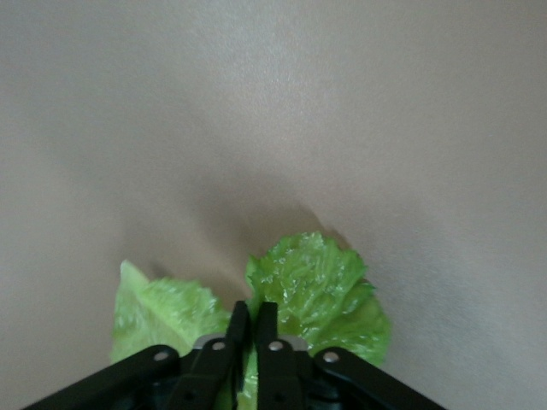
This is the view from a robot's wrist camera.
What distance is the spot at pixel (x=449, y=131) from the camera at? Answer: 0.177 metres.
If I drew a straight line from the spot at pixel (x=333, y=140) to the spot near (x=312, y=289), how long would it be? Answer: 0.081 metres.
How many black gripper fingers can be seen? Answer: Two
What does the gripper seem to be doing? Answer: Picking up or holding leafy greens
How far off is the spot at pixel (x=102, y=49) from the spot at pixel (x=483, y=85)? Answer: 0.208 metres.
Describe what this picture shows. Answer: A black two-fingered gripper is at a piece of bright green, lettuce-like leaf against a plain beige-grey surface.
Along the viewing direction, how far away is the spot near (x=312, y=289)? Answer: 0.162 metres.
